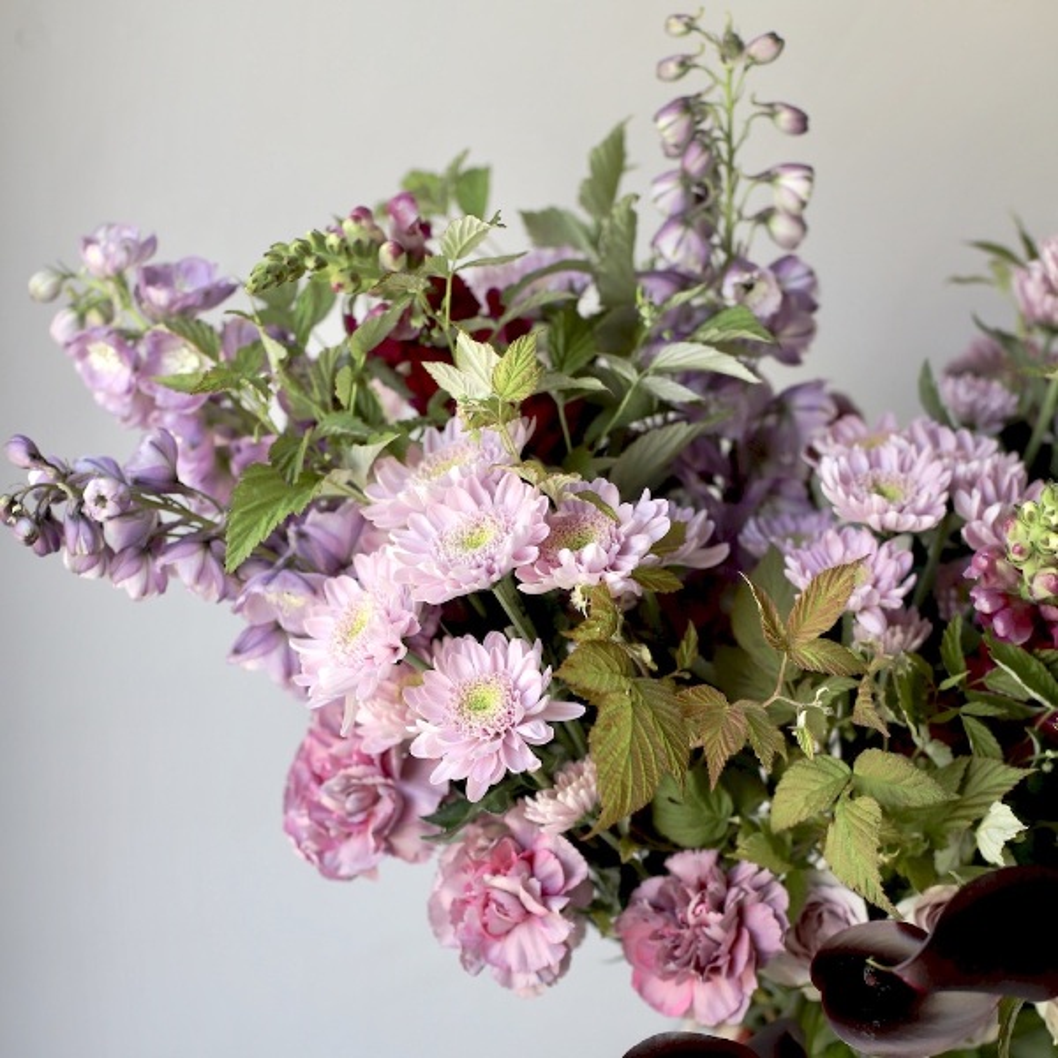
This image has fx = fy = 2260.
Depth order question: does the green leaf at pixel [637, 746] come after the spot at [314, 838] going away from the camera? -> nope
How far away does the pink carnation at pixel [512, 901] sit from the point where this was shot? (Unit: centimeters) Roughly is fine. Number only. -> 85
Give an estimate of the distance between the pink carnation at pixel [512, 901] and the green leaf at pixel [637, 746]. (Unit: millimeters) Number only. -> 130
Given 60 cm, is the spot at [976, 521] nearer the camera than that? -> nope
